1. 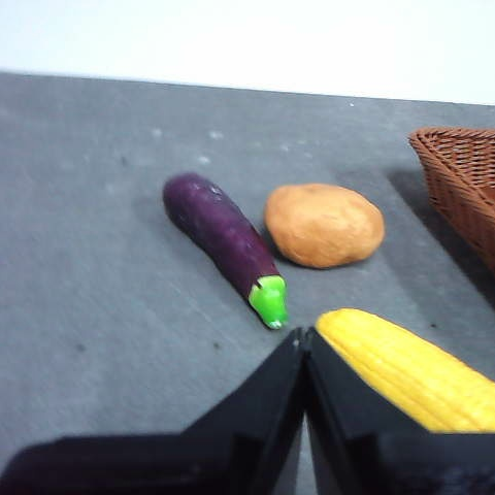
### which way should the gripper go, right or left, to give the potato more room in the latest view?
left

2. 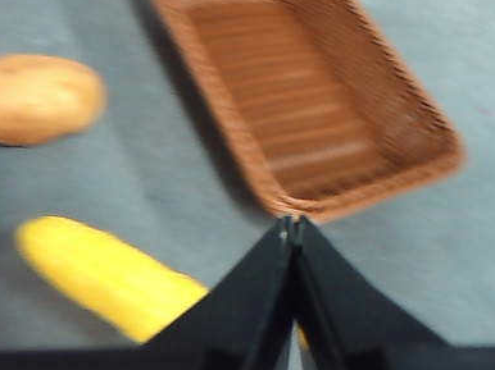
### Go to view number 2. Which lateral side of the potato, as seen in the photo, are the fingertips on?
right

